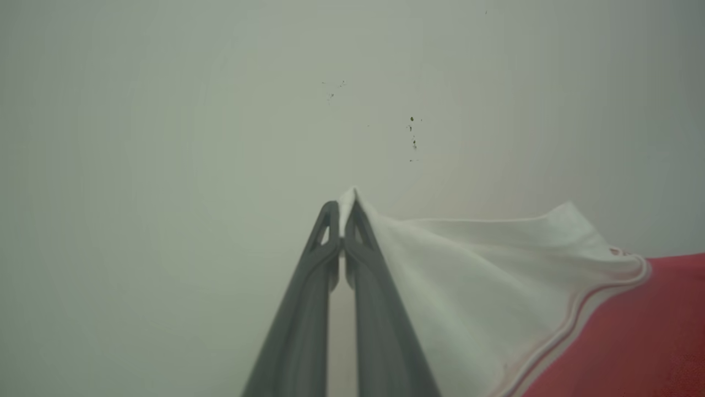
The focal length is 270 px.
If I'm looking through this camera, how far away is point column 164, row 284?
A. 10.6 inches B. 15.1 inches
A. 10.6 inches

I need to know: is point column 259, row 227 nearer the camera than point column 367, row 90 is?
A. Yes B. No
A. Yes

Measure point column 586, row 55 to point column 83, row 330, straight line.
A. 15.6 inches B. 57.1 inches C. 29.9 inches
C. 29.9 inches

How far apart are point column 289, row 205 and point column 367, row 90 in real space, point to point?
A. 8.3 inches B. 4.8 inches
A. 8.3 inches

